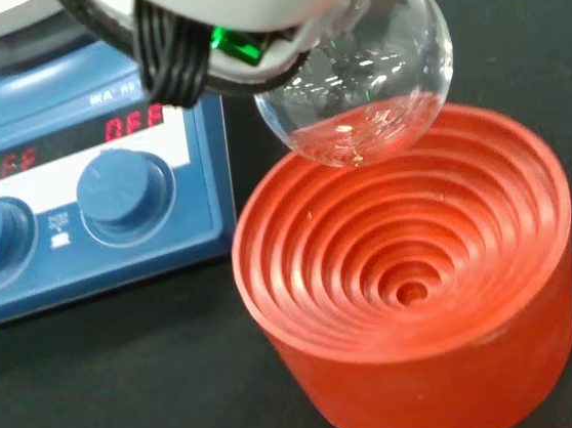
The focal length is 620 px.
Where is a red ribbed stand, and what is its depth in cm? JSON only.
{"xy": [405, 281], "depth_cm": 20.6}
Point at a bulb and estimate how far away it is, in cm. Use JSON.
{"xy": [368, 91], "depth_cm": 15.5}
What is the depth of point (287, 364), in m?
0.175
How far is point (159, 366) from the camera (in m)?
0.231
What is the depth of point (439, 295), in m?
0.180
